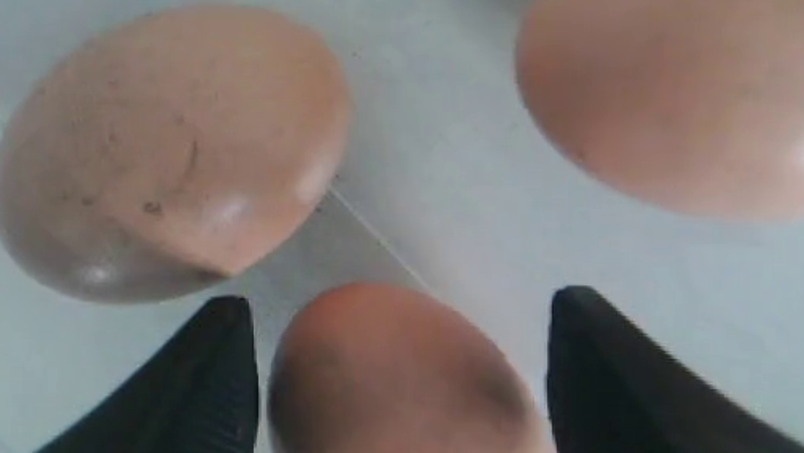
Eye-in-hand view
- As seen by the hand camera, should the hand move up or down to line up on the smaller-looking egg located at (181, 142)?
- Up
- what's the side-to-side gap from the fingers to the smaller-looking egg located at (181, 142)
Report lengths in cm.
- Left: 3.1 centimeters
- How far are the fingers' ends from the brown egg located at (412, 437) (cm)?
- 1.5 centimeters
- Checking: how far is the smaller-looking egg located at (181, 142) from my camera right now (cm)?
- 11.0 centimeters
